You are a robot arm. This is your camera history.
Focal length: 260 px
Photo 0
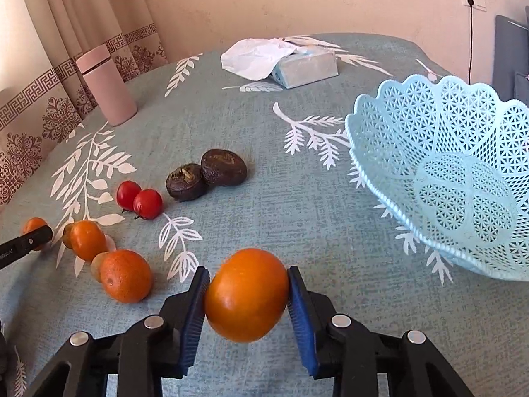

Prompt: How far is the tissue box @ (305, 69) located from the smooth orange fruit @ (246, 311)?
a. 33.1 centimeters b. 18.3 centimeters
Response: a. 33.1 centimeters

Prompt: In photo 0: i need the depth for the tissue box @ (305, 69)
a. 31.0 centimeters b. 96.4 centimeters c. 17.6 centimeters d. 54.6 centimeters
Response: a. 31.0 centimeters

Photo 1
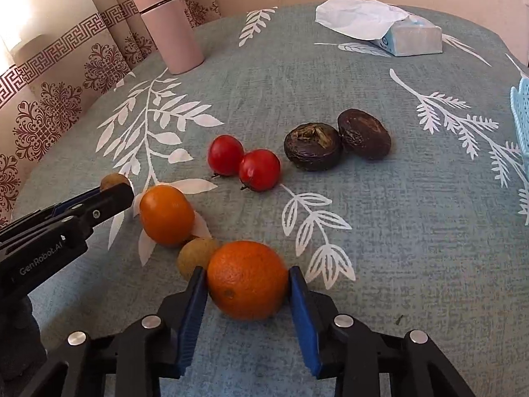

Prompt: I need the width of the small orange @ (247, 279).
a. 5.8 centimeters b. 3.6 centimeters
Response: b. 3.6 centimeters

